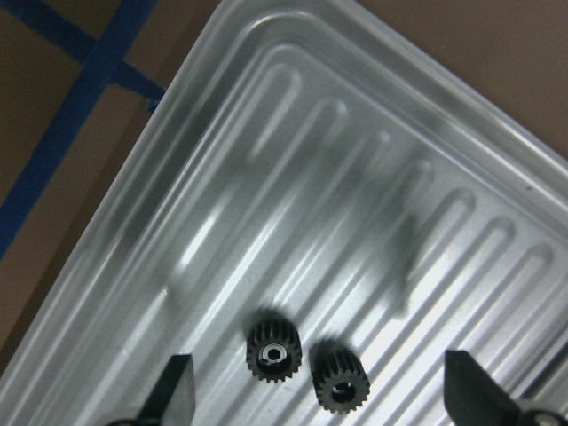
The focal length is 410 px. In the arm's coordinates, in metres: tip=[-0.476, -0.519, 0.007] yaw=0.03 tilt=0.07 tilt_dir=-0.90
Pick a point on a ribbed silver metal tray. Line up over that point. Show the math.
Ribbed silver metal tray: at (265, 107)
Where the gripper would land: (313, 349)
Gap right in the image ≈ -0.017 m
Gap up in the image ≈ 0.097 m
Image right, in the arm's axes = (cos(yaw), sin(yaw)) = (cos(0.03), sin(0.03)) = (1.000, 0.030)
Image up, in the arm's axes = (-sin(yaw), cos(yaw)) = (-0.030, 1.000)
Move = gap right × image right + gap up × image up = -0.017 × (1.000, 0.030) + 0.097 × (-0.030, 1.000) = (-0.020, 0.096) m
Goal = tip + move = (-0.476, -0.519) + (-0.020, 0.096) = (-0.496, -0.423) m
Distance to move = √((-0.020)² + 0.096²) = 0.098 m
Already lined up (within 0.02 m)? 0.098 ≥ 0.02, so no
